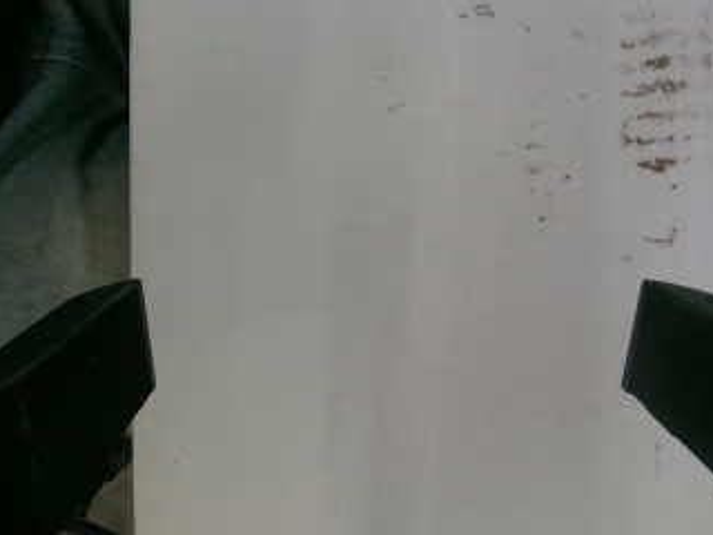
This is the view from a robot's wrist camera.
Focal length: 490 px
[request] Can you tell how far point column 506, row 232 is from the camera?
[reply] 8.6in
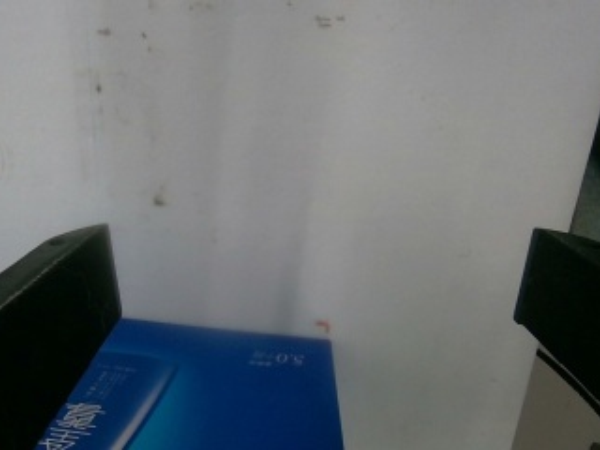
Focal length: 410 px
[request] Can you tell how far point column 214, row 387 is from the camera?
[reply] 8.6in
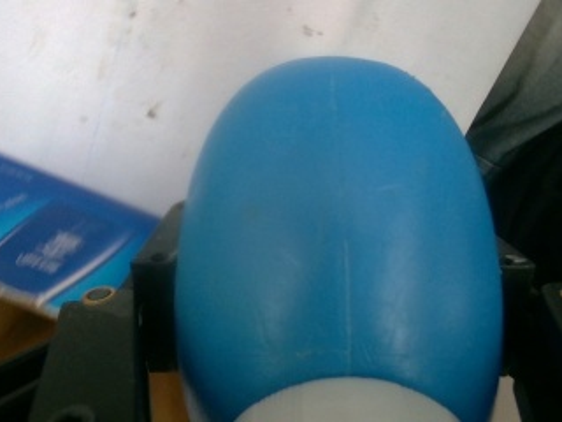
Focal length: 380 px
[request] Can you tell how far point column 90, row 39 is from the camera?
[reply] 11.8in
